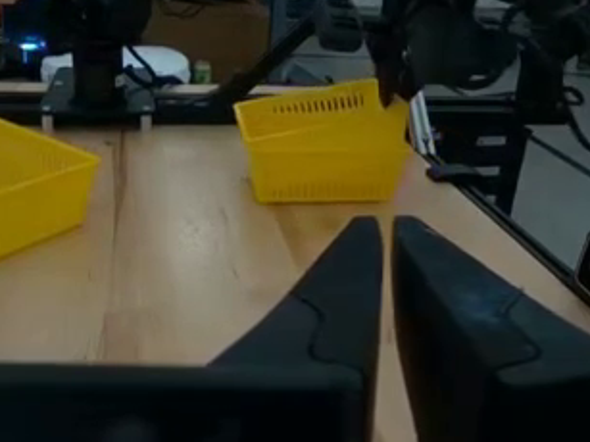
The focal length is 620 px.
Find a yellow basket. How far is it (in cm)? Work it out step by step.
Location: (321, 133)
Opposite edges: (250, 161), (405, 134)
Size in pixels = sqrt((405 - 250)^2 + (161 - 134)^2) = 157 px
Real size: about 14.8 cm
Distance = focal length * real size / size in pixels = 620 * 14.8 / 157 = 58.4 cm
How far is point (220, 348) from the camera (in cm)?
37.8
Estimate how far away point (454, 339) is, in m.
0.07
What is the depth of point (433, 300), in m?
0.08
